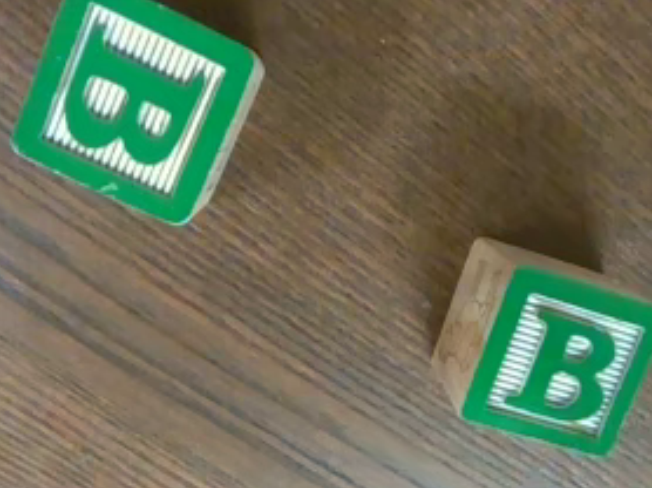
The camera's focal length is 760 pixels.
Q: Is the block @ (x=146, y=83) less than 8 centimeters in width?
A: Yes.
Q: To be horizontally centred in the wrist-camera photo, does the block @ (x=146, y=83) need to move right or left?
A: Right.
